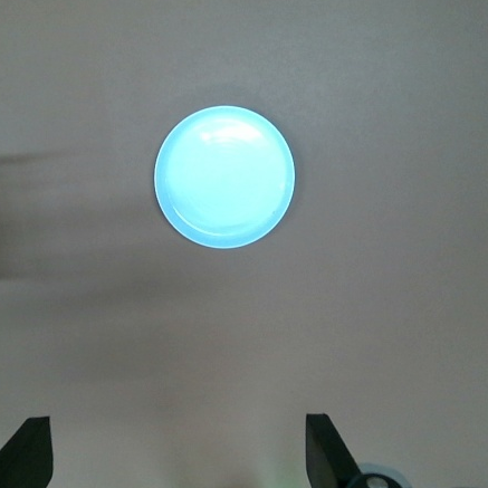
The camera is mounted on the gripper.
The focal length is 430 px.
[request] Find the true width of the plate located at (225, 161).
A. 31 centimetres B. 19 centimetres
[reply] B.
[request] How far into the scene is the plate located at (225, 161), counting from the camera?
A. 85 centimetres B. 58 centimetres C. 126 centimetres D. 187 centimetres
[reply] B.
